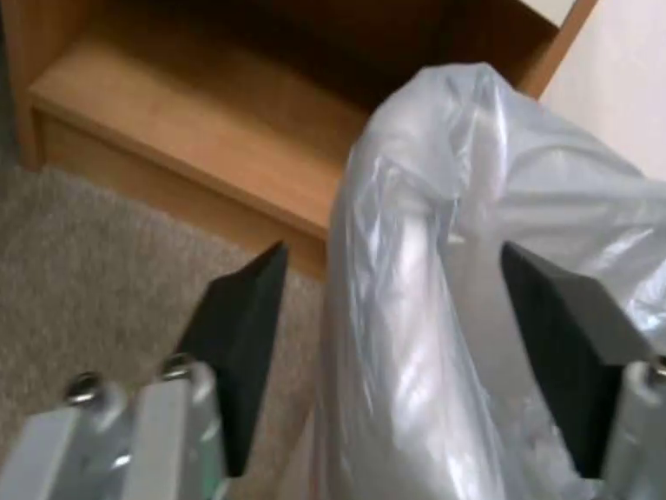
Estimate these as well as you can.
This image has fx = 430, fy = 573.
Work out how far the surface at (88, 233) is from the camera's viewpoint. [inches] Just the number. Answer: 15.5
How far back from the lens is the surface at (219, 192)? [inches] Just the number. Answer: 15.7
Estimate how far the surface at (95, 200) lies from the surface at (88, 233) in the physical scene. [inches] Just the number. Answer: 1.2
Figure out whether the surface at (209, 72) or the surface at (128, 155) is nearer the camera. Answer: surface at (128, 155)
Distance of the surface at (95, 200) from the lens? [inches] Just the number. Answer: 16.2
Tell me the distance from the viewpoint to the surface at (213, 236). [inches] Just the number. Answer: 17.0
